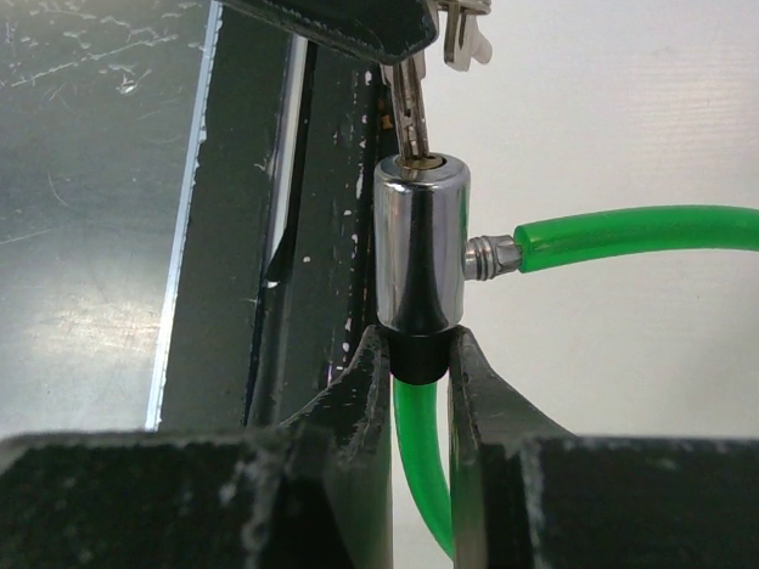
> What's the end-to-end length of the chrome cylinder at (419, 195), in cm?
about 3.9 cm
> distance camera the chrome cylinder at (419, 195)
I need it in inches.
about 4.2 in
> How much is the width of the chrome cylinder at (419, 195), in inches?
about 0.8 in
